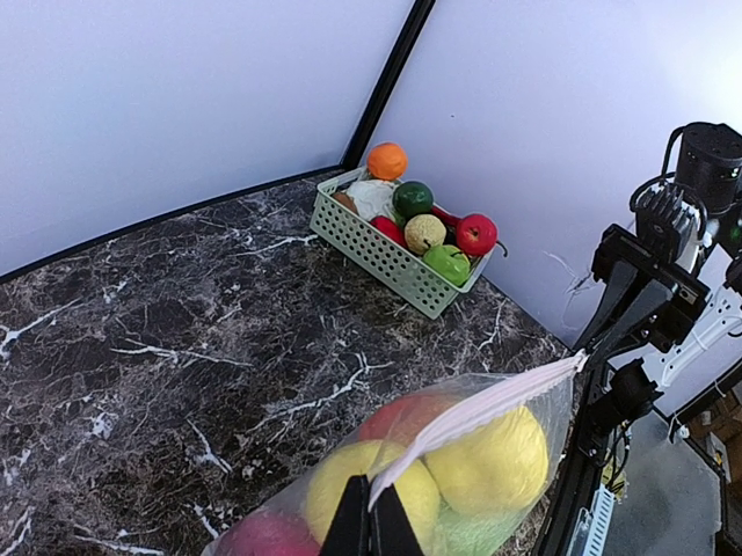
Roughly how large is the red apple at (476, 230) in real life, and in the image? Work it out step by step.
Actual span: about 7.3 cm
Edge pixels: (476, 214), (476, 256)
Span in pixels = 256 - 214 = 42 px
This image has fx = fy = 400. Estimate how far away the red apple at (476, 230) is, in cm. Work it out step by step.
Distance = focal length * actual span / span in pixels = 400 * 7.3 / 42 = 69.5 cm
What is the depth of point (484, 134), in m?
0.763
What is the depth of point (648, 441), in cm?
62.1
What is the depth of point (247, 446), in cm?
38.0
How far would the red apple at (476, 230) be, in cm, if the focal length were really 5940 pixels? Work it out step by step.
Distance = focal length * actual span / span in pixels = 5940 * 7.3 / 42 = 1032.4 cm
